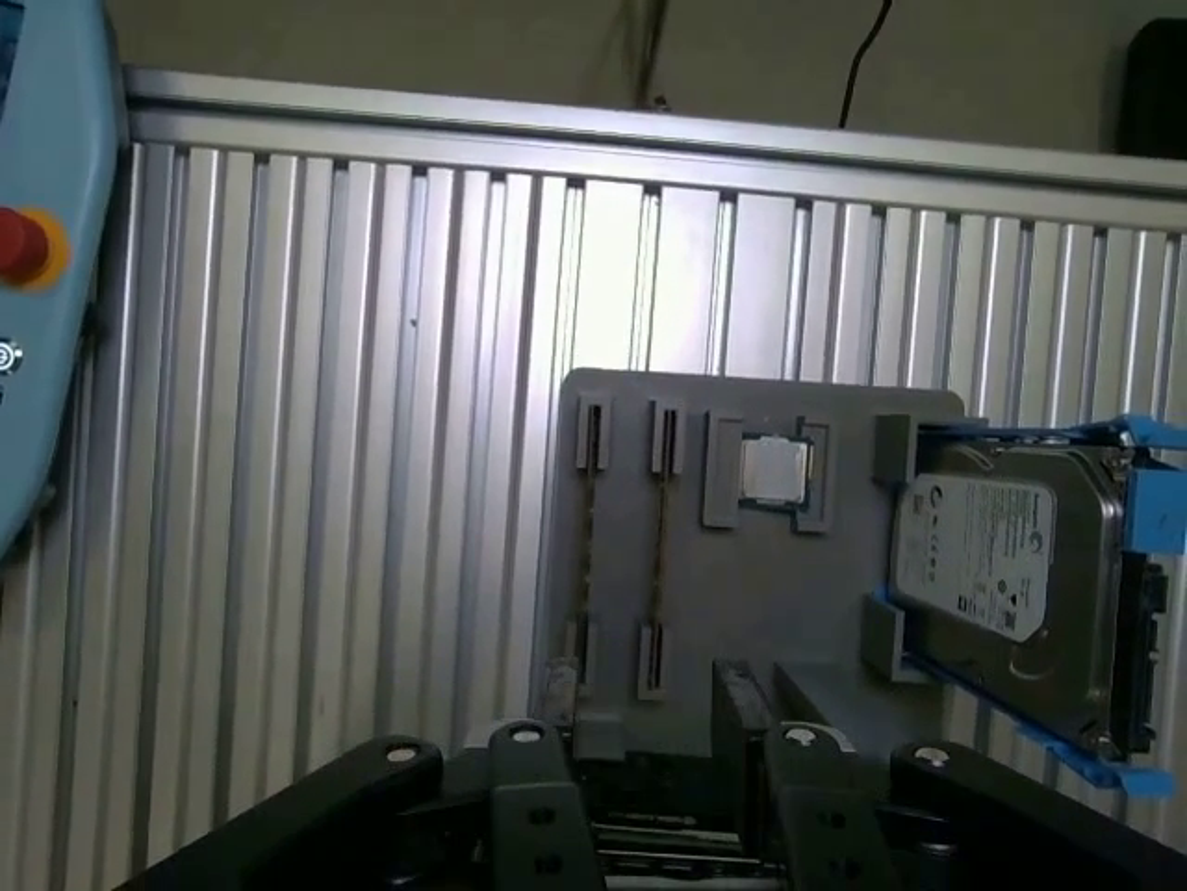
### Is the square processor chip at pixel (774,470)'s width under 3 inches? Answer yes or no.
Yes.

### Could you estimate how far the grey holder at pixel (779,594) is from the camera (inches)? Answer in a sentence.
Measured from the camera, the grey holder at pixel (779,594) is 14.6 inches away.

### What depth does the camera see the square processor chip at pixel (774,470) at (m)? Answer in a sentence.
Looking through the camera, the square processor chip at pixel (774,470) is about 0.362 meters away.

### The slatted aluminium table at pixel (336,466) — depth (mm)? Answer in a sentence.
The slatted aluminium table at pixel (336,466) sits 371 millimeters from the camera.

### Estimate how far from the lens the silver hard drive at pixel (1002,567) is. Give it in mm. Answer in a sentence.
In this image, the depth of the silver hard drive at pixel (1002,567) is roughly 280 millimeters.

